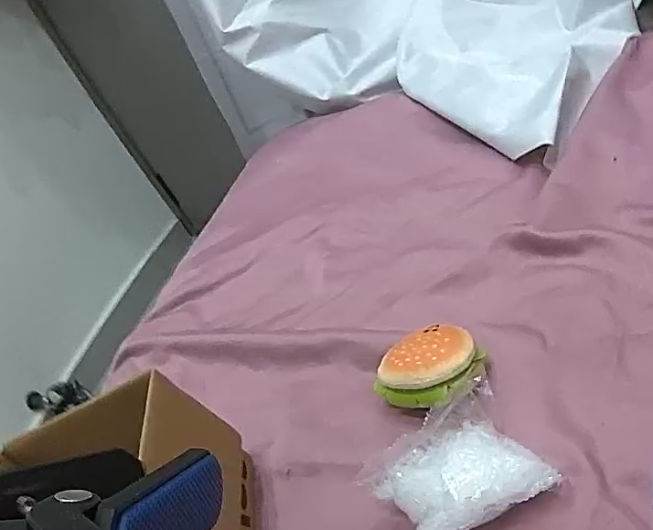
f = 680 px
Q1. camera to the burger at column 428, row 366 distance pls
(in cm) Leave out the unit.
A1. 35.1

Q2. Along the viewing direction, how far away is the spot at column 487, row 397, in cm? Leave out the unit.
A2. 34.5

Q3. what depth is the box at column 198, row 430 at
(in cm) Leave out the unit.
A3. 37.0

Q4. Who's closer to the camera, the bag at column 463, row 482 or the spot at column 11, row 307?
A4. bag at column 463, row 482

